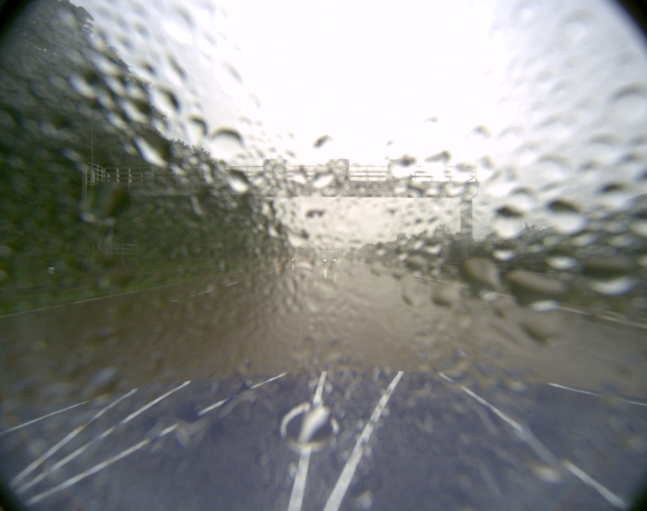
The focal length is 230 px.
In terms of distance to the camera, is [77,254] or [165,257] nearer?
[77,254]

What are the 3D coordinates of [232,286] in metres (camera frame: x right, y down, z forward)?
(-5.37, 1.63, 13.23)

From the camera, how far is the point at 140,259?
733 inches

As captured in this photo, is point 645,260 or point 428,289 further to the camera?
point 645,260

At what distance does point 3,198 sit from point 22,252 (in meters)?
4.01

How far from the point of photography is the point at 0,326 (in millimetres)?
5841

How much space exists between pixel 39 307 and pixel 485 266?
754 inches

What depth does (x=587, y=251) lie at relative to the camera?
2747 centimetres

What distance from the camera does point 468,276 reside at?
12.6 m

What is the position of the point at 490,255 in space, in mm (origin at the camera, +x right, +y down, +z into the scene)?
(32982, -558, 45337)

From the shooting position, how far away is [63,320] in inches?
252

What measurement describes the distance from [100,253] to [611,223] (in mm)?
65449

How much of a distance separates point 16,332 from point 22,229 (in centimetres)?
1120

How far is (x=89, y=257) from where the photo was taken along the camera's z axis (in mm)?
14123

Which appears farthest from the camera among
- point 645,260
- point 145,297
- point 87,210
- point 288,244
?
point 288,244

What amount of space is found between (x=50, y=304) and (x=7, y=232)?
5.48 metres

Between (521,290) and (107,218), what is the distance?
22566 millimetres

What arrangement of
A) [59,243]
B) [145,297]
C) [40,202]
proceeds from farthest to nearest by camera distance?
[40,202] > [59,243] > [145,297]

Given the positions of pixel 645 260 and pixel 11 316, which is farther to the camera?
pixel 645 260

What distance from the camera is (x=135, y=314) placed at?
7.04 metres

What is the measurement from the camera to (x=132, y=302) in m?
8.86

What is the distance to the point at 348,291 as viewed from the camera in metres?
9.93

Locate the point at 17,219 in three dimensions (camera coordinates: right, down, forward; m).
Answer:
(-16.07, -2.03, 11.90)
